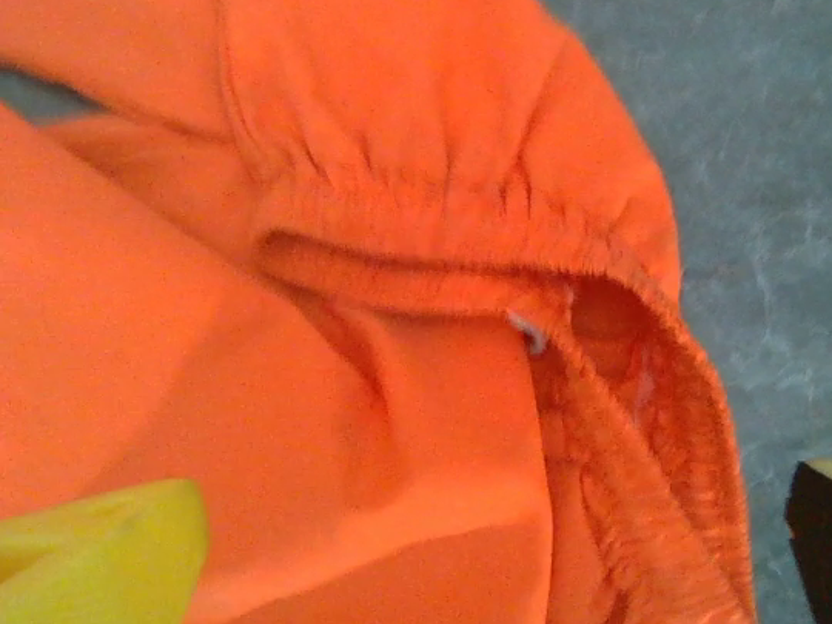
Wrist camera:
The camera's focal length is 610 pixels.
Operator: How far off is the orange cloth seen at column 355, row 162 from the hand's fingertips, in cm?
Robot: 21.4 cm in a straight line.
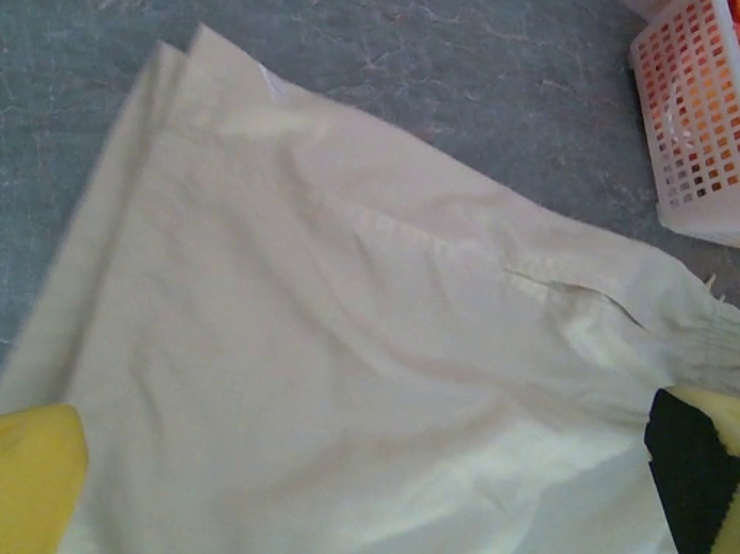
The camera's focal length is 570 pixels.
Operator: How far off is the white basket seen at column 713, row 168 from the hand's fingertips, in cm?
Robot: 44.7 cm in a straight line.
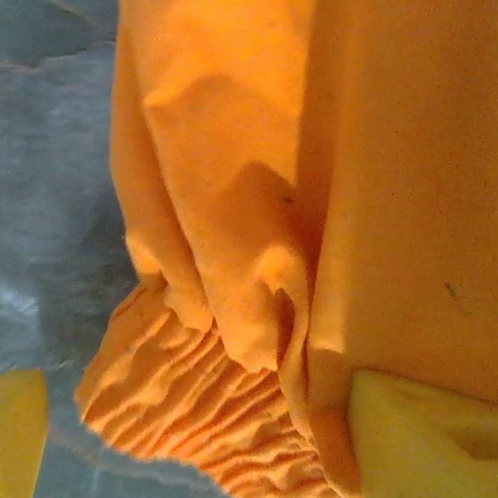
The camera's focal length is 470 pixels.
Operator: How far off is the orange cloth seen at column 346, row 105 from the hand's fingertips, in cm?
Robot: 6.1 cm in a straight line.
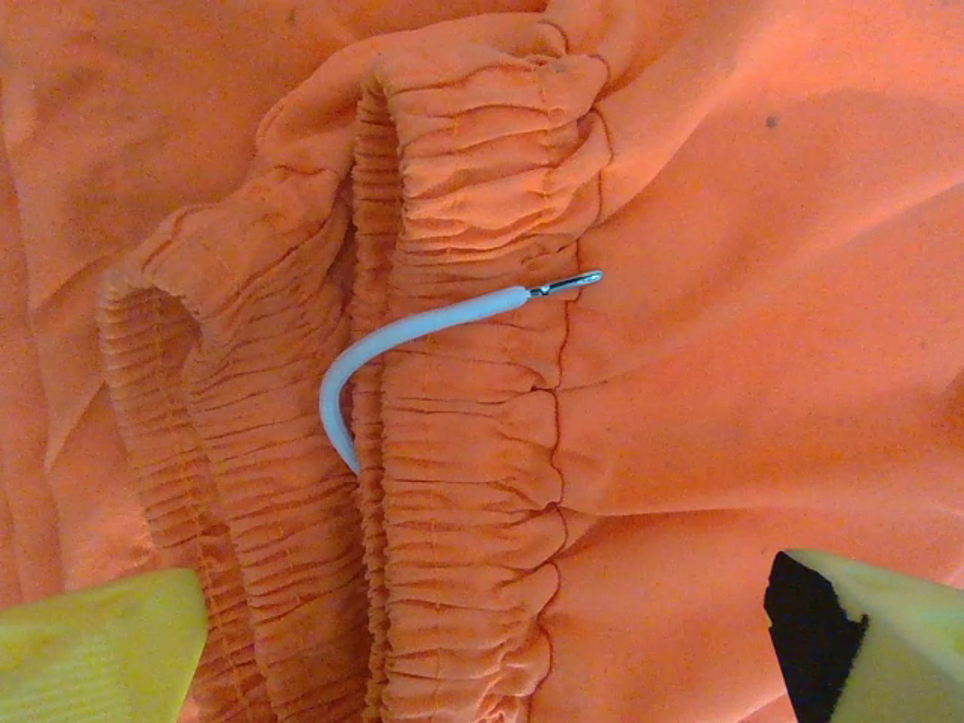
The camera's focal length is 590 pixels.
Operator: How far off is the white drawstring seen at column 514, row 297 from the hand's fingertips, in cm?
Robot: 5.4 cm in a straight line.
